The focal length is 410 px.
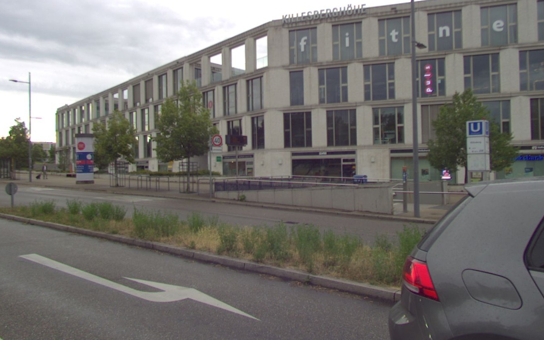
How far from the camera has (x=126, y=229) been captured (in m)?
9.35

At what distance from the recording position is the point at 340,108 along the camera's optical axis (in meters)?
38.9

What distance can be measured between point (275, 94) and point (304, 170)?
25.4 feet

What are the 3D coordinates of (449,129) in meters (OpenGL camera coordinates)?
(11.23, 2.50, -26.51)

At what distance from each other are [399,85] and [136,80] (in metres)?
41.9

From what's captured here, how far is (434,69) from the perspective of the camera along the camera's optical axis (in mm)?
36833

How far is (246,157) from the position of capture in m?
43.5

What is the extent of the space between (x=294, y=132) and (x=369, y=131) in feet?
27.8

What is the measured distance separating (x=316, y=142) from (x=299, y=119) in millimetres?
3306

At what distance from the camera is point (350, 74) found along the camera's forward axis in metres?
38.6

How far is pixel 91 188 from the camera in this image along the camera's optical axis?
30384 mm

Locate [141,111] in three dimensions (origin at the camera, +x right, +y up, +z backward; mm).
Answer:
(-19875, 8649, -62352)

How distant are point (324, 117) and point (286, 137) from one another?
4156 millimetres

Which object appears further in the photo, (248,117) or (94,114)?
(94,114)

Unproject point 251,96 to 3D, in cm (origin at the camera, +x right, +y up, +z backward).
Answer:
(-220, 747, -4321)

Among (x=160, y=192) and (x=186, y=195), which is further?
(x=160, y=192)

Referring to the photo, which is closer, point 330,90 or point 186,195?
point 186,195

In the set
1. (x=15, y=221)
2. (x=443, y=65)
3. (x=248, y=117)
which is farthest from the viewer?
(x=248, y=117)

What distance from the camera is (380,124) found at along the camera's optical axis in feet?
125

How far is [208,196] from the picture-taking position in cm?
2325

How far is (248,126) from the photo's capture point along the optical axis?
142 ft

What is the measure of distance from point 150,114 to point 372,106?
34.5 meters

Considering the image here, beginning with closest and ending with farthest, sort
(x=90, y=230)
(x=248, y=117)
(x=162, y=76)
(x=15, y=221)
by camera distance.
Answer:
(x=90, y=230), (x=15, y=221), (x=248, y=117), (x=162, y=76)
